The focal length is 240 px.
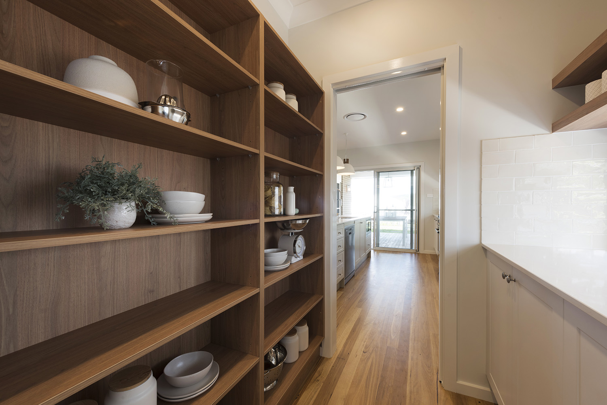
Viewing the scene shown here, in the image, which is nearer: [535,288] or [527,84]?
[535,288]

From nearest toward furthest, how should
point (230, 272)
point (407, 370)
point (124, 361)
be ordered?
point (124, 361) → point (230, 272) → point (407, 370)

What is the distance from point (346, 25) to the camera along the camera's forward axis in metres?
1.87

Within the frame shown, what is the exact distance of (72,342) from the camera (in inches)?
28.7

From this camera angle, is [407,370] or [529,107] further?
[407,370]

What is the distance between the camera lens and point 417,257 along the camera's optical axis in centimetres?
536

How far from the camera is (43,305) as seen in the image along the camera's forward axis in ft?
2.38

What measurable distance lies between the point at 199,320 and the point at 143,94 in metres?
0.92

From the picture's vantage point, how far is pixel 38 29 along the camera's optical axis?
72cm

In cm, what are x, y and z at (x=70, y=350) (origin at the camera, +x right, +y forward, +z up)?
(-66, 69, -42)

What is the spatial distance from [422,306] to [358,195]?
574 cm

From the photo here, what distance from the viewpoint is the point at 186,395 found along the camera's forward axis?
3.06 ft

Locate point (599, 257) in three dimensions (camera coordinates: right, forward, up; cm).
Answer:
(143, 118, -26)

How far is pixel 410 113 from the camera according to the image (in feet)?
12.9

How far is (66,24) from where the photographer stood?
780mm

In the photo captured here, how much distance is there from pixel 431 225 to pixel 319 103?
4.95 m

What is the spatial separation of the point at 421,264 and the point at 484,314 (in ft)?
11.2

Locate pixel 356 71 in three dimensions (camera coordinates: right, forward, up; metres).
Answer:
(0.40, 1.82, 0.98)

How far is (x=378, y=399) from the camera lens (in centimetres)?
152

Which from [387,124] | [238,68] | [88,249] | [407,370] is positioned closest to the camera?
[88,249]

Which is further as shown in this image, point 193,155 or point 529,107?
point 529,107

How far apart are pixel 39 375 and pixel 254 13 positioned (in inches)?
59.0

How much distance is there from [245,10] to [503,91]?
1.56 metres
